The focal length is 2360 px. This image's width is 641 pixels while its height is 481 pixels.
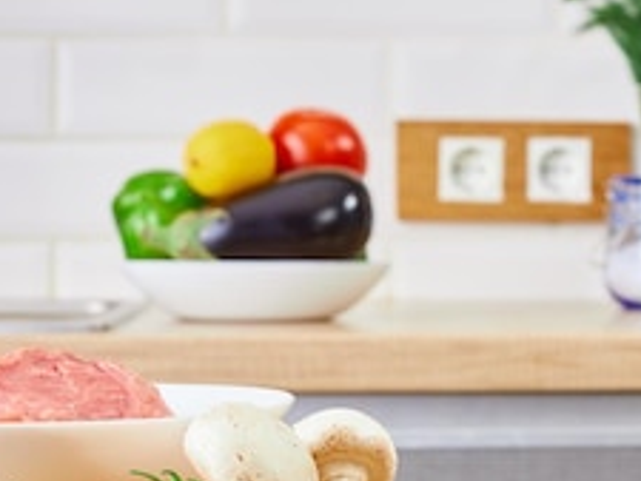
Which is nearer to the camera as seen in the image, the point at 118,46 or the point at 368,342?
the point at 368,342

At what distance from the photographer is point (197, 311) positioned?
2.26m

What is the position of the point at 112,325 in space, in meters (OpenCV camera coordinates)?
(-0.19, 0.08, 2.19)

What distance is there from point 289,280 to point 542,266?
1.74ft

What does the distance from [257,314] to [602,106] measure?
61 cm

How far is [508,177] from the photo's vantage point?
2659 millimetres

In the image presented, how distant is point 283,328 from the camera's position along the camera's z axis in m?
2.18

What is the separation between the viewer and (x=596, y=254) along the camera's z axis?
8.49 ft

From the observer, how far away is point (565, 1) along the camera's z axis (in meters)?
2.66

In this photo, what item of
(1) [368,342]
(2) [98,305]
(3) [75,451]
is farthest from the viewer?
(2) [98,305]

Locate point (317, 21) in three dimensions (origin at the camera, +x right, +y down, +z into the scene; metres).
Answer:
(0.00, -0.25, 2.66)

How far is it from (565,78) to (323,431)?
165 cm

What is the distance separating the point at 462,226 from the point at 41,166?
0.48 m

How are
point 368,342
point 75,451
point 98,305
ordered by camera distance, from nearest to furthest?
point 75,451 → point 368,342 → point 98,305

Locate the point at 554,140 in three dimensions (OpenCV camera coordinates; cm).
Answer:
(26, -11, 266)

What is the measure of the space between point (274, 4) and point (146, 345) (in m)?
0.71

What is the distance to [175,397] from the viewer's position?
1.18 metres

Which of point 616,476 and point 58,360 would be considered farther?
point 616,476

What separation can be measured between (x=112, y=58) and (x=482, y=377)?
0.77 m

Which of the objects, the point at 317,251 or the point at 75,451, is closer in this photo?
the point at 75,451

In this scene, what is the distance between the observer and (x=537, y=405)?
2.09 metres

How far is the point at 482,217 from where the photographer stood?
266 centimetres

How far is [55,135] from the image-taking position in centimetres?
266
